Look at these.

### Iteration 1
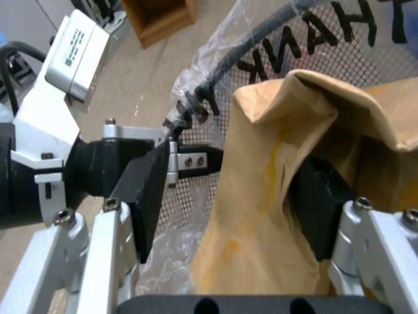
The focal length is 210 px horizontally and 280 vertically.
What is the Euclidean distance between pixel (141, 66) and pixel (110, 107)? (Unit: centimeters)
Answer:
About 28cm.
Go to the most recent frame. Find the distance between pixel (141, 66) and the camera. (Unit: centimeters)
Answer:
About 135cm.

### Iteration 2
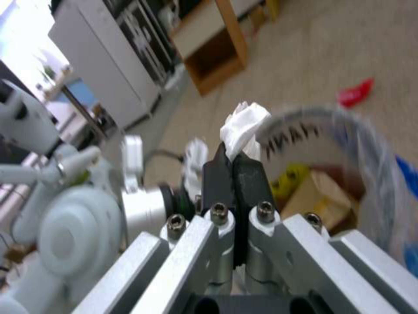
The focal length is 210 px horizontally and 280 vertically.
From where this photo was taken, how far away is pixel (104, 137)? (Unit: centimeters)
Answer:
About 295cm.
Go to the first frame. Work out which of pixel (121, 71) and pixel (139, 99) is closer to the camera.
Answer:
Pixel (139, 99).
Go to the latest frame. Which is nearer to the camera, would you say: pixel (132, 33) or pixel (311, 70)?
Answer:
Pixel (311, 70).
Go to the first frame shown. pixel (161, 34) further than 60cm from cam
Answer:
Yep.
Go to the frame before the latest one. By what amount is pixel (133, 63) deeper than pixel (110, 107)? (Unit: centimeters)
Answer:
About 21cm.
